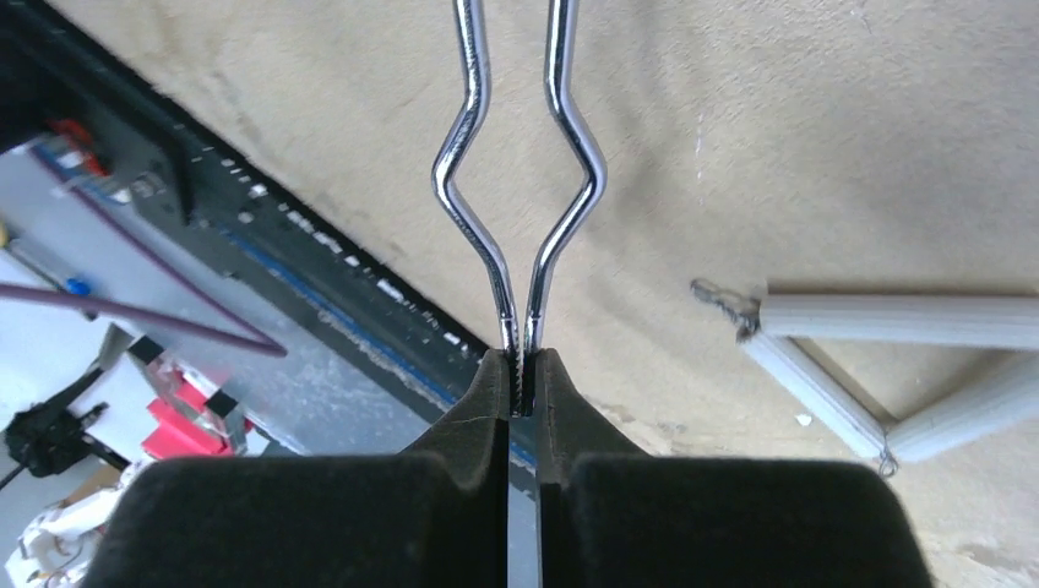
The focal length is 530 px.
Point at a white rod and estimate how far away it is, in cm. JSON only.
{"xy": [983, 409], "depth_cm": 11.9}
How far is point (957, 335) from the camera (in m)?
0.113
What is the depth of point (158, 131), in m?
0.236
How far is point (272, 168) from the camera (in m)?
0.223
